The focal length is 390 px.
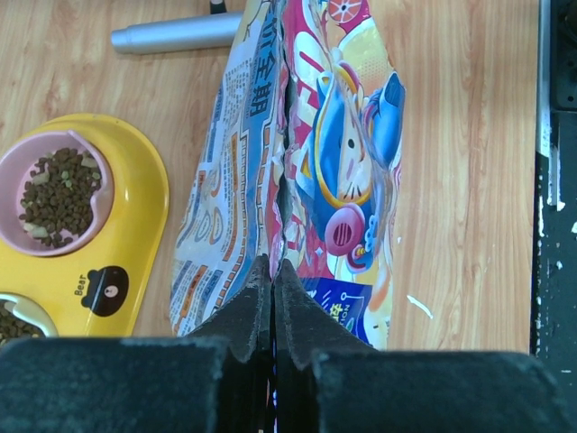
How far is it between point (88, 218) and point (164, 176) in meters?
0.091

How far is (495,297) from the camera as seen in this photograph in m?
0.404

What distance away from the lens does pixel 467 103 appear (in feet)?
1.433

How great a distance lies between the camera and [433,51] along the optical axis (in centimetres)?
44.7

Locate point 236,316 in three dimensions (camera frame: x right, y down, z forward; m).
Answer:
(-0.012, 0.023, 0.089)

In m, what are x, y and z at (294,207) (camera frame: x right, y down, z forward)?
(0.003, -0.004, 0.178)

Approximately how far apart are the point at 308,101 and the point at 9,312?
0.384m

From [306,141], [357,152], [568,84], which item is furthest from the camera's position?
[568,84]

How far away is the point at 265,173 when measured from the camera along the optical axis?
17.2 cm

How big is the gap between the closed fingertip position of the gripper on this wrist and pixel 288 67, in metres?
0.091

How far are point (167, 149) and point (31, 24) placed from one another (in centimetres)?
24.5

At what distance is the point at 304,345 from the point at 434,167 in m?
0.395

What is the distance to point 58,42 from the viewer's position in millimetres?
467

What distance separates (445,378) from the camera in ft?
0.108

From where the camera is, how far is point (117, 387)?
0.031m

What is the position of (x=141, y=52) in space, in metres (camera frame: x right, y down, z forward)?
(-0.172, -0.192, 0.451)

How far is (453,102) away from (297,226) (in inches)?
13.34

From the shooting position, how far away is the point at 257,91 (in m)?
0.191

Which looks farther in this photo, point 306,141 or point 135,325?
point 135,325

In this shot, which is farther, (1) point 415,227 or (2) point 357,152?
(1) point 415,227

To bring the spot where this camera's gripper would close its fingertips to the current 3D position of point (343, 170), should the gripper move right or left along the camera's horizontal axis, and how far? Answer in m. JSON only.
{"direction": "right", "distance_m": 0.036}

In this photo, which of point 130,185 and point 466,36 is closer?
point 130,185

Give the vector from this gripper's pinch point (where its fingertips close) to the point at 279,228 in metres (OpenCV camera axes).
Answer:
(0.001, -0.014, 0.018)

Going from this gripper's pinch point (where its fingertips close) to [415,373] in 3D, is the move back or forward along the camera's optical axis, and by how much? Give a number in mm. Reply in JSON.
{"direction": "back", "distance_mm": 116}

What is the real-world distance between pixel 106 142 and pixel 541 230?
18.28 inches

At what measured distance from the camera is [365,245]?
254 mm

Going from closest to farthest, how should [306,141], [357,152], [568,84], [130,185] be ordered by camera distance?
[306,141] → [357,152] → [130,185] → [568,84]
